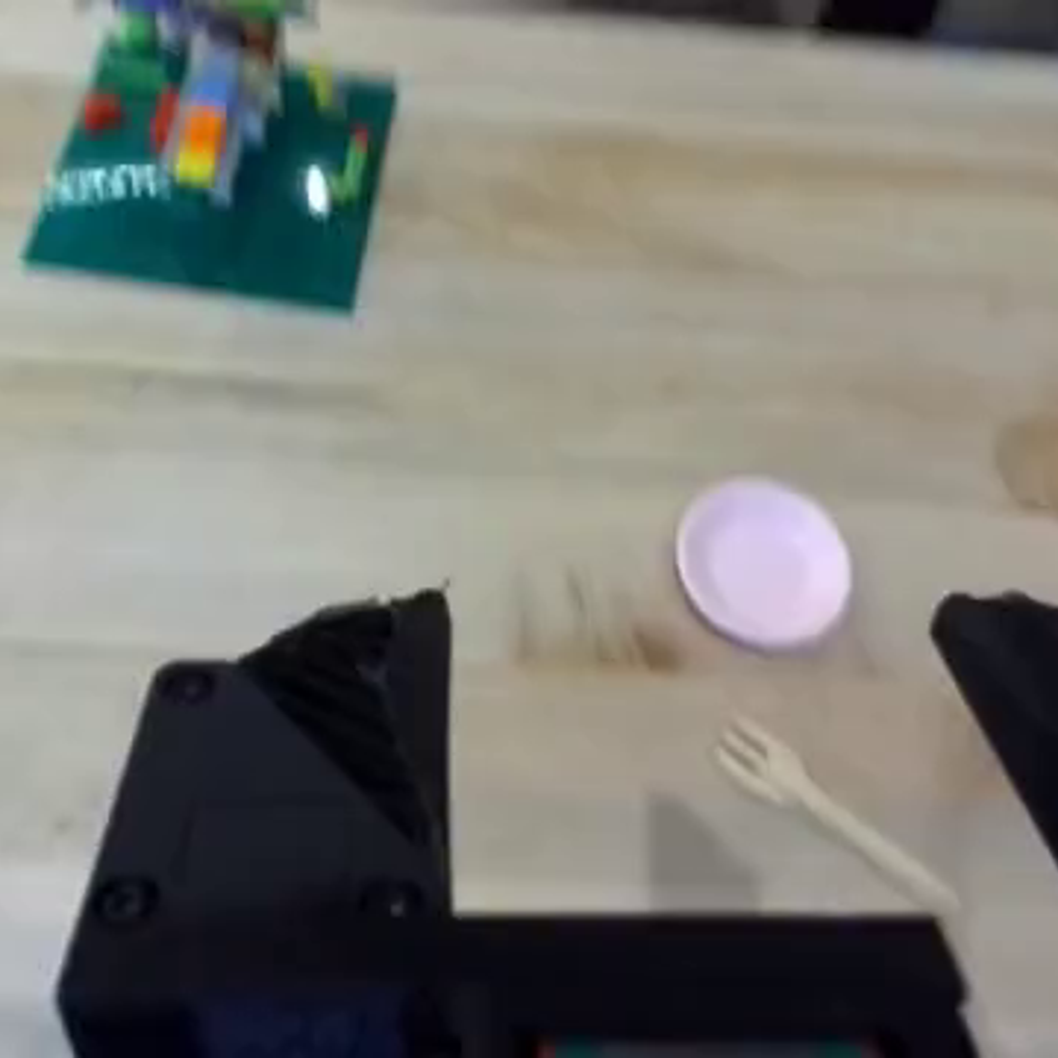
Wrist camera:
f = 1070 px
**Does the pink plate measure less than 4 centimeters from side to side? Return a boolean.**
False

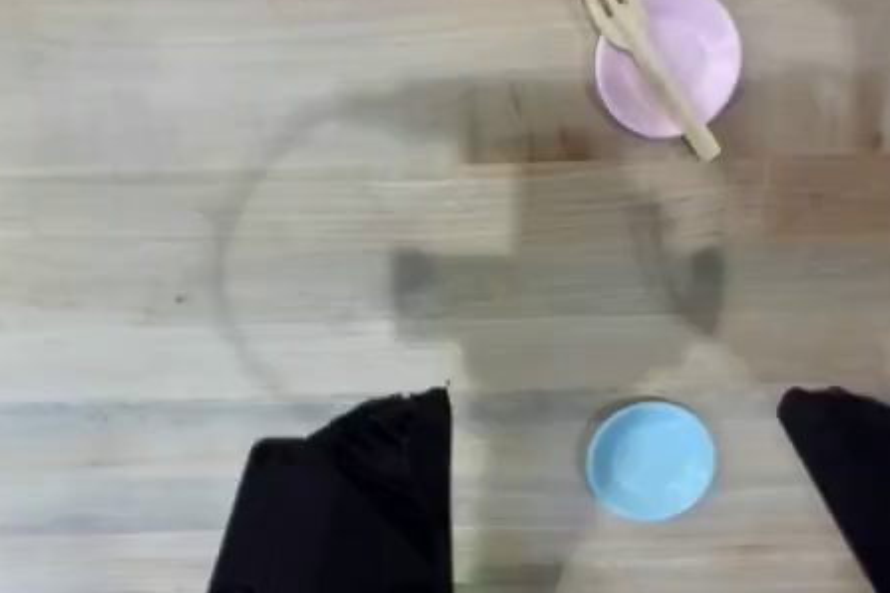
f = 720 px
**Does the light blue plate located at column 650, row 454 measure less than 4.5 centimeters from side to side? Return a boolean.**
False

